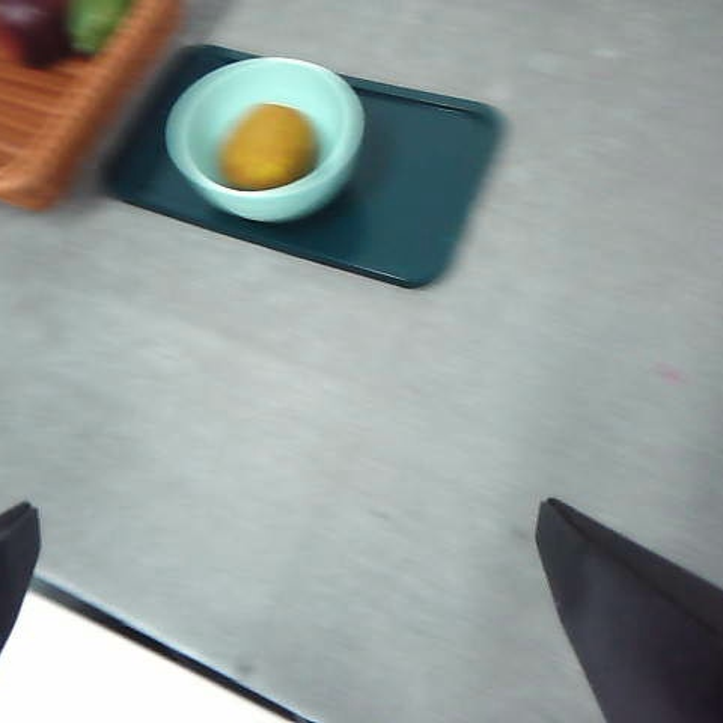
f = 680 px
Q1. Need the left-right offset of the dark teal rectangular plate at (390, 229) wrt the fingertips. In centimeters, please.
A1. Roughly 7.0 cm right for the dark teal rectangular plate at (390, 229).

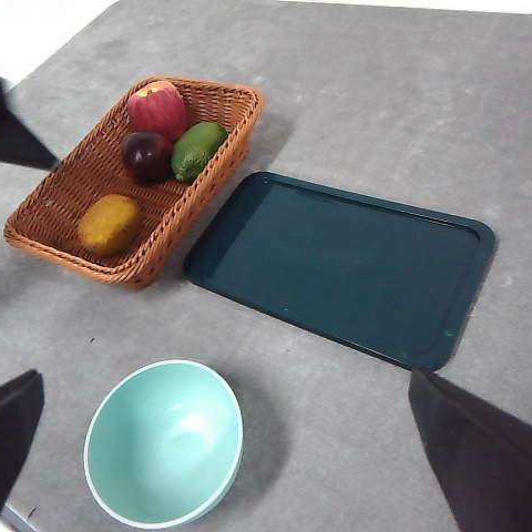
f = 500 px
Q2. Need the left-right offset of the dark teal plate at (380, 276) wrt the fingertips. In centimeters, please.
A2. Roughly 14.0 cm right for the dark teal plate at (380, 276).

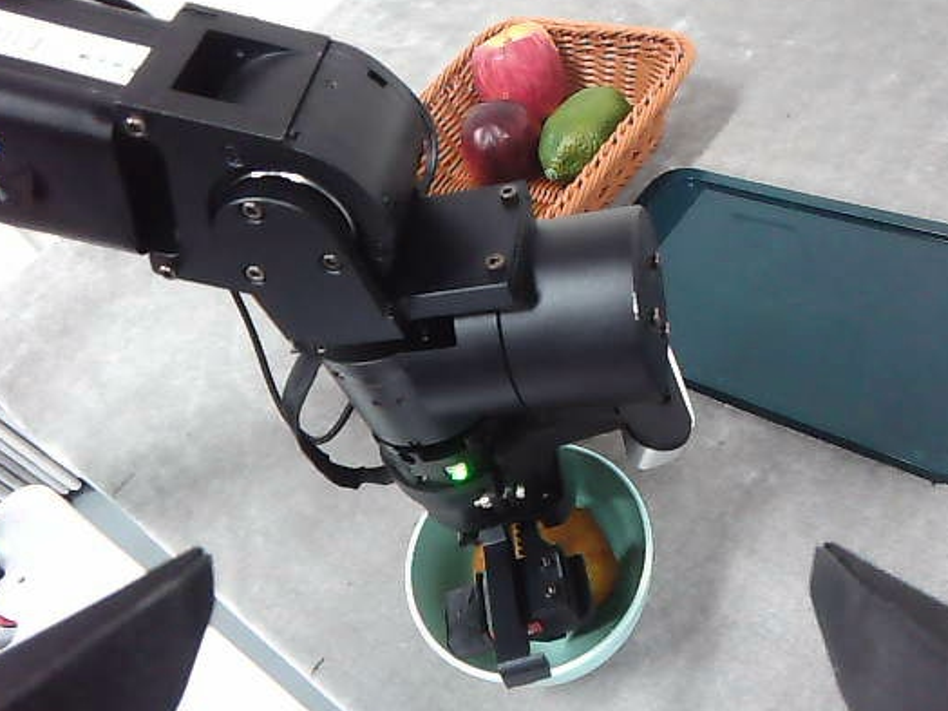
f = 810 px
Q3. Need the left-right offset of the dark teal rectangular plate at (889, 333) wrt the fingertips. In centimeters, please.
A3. Roughly 20.8 cm right for the dark teal rectangular plate at (889, 333).

